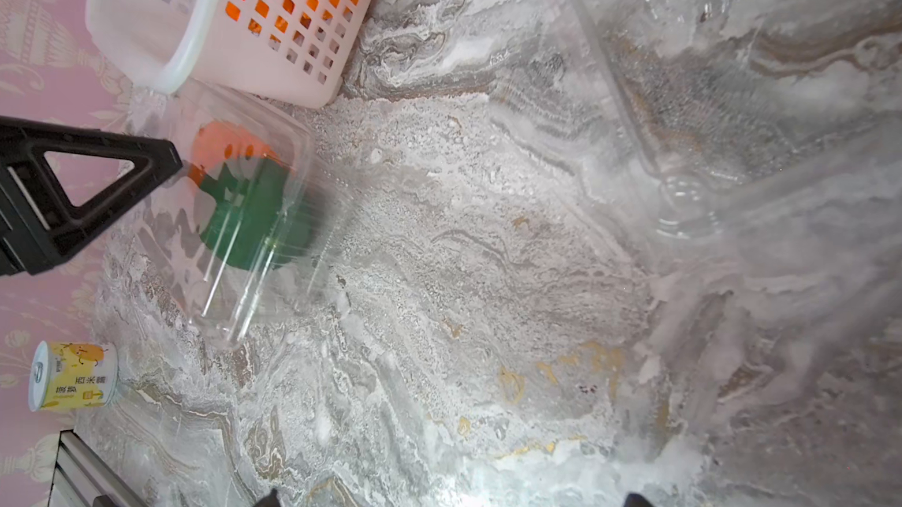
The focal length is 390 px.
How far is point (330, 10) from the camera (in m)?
0.249
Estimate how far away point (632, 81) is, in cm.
17.4
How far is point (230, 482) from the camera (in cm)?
31.5
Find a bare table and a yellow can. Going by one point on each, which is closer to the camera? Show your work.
Bare table: pixel (489, 316), depth ≈ 20.1 cm
Yellow can: pixel (73, 376), depth ≈ 44.8 cm
Comparison: 20.1 < 44.8
Closer: bare table
